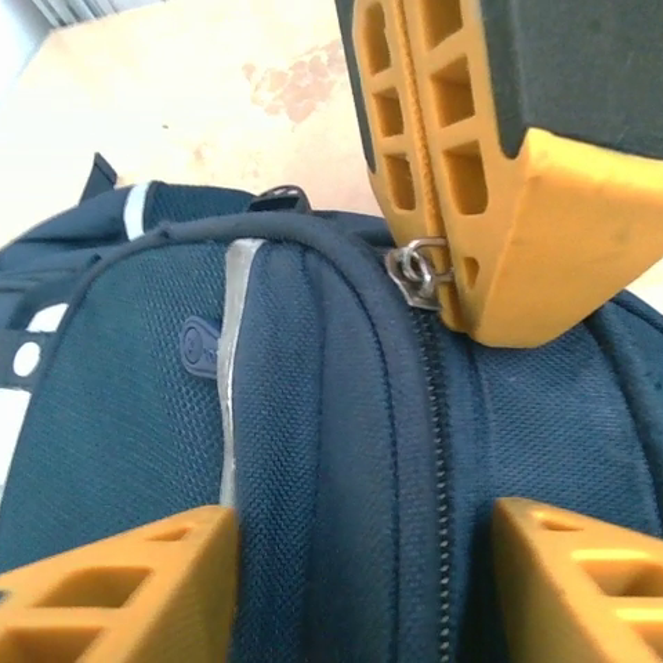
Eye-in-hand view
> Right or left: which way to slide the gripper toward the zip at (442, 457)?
right
